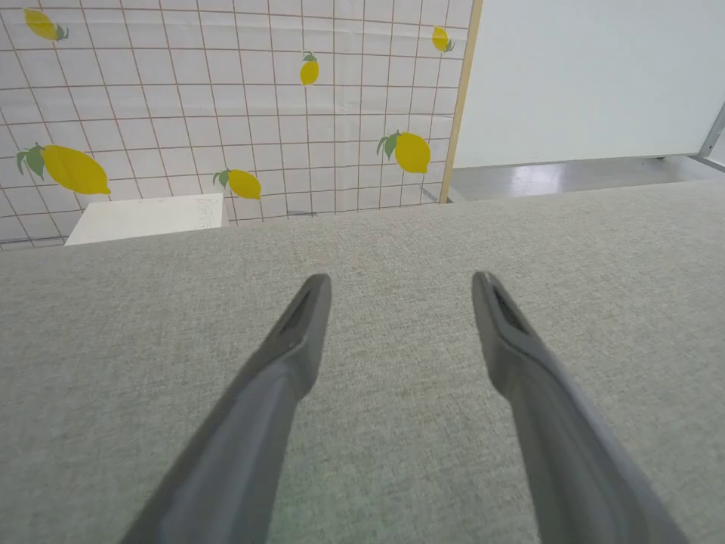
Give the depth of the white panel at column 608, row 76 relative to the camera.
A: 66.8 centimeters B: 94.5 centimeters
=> B
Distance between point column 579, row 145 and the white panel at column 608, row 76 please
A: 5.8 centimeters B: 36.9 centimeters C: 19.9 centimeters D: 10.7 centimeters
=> C
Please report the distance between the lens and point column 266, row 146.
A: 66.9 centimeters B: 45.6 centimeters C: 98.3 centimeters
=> A
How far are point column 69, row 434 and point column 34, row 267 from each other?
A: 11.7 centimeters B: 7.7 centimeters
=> A
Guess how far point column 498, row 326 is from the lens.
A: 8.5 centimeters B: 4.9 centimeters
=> A
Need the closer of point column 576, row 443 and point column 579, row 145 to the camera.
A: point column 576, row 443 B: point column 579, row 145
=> A
